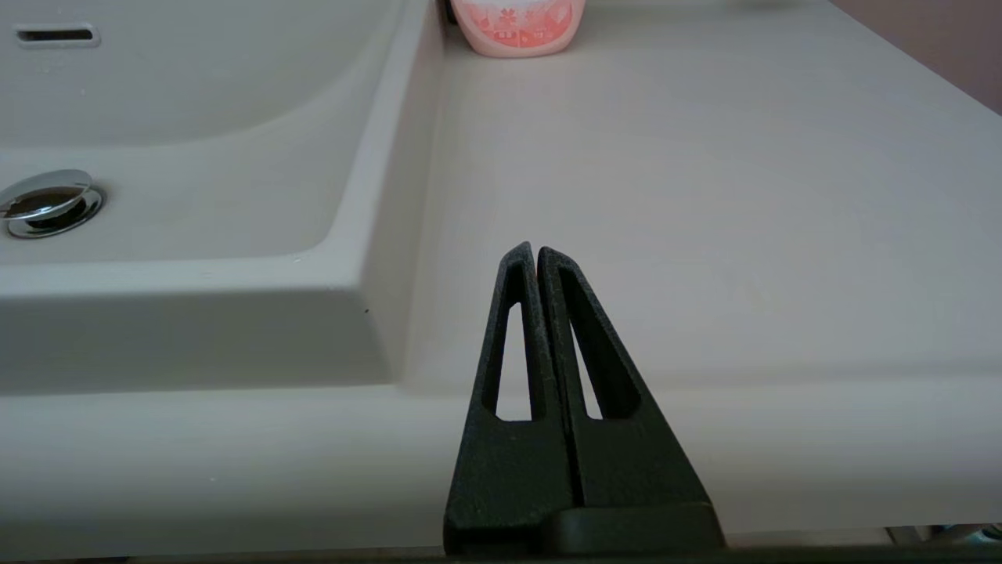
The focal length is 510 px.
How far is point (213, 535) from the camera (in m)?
0.173
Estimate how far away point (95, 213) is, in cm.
38.2
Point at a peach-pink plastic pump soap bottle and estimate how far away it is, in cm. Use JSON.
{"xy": [517, 24], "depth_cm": 38.1}
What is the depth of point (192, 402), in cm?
19.1
